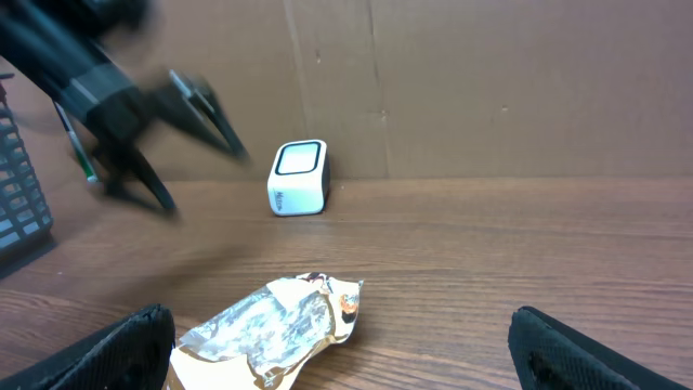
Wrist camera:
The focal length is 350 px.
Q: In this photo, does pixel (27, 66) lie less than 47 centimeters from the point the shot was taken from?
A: yes
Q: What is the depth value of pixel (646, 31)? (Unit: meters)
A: It's 0.445 meters away.
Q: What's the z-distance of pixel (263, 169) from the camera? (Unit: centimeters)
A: Pixel (263, 169) sits about 75.0 centimeters away.
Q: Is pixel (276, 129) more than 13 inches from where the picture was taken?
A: yes
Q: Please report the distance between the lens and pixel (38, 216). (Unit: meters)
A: Approximately 0.561 meters.
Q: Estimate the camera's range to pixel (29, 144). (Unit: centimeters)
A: Roughly 88.1 centimeters.
